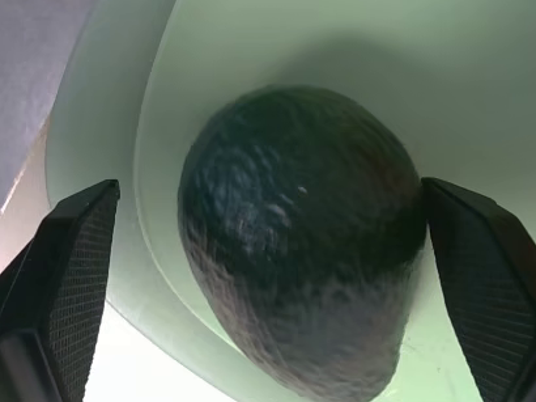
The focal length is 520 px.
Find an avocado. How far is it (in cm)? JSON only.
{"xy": [303, 225], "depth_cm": 10.4}
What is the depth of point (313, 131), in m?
0.109
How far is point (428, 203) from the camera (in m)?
0.121
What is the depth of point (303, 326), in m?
0.112
